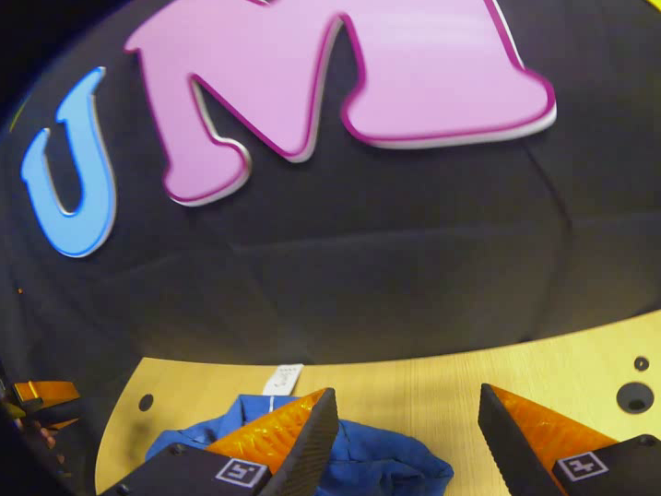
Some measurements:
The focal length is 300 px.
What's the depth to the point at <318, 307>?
15.7 inches
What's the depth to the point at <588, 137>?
6.9 inches
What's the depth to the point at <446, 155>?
9.3 inches
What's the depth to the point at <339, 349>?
17.6 inches
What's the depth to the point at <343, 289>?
14.6 inches
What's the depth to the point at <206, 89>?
9.4 inches
